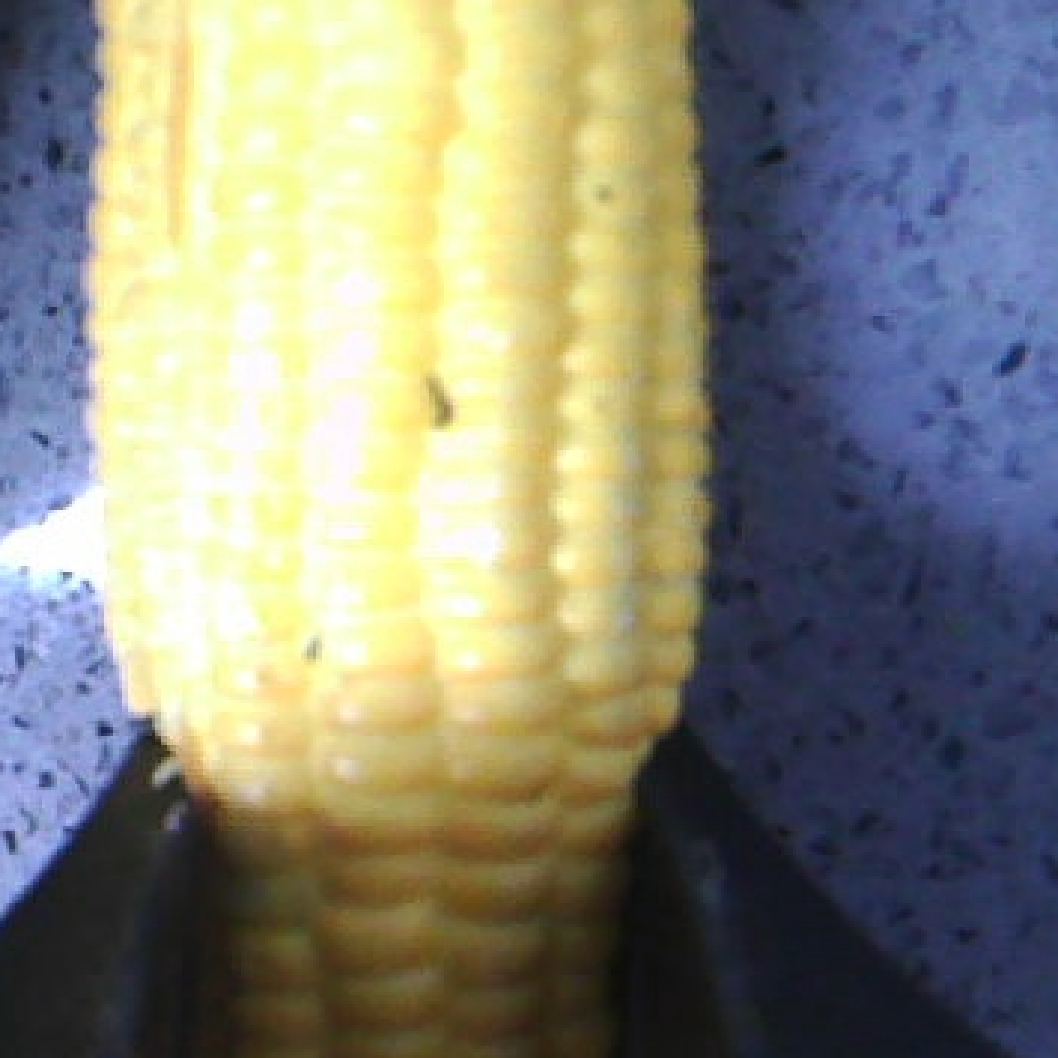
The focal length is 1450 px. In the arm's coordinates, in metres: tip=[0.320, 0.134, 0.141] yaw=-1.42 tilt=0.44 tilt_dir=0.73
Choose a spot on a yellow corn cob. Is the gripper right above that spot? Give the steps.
Yellow corn cob: pixel (403, 433)
Going straight down, the gripper lands at: (392, 814)
Error right in the image ≈ 0.009 m
Error up in the image ≈ 0.031 m
Image right, in the arm's axes = (cos(yaw), sin(yaw)) = (cos(-1.42), sin(-1.42)) = (0.150, -0.989)
Image up, in the arm's axes = (-sin(yaw), cos(yaw)) = (0.989, 0.150)
Move = error right × image right + error up × image up = 0.009 × (0.150, -0.989) + 0.031 × (0.989, 0.150) = (0.032, -0.004) m
Goal = tip + move = (0.320, 0.134) + (0.032, -0.004) = (0.352, 0.130) m
Length of the move = √(0.032² + (-0.004)²) = 0.032 m
Lined up (within 0.02 m)? 0.032 ≥ 0.02, so no
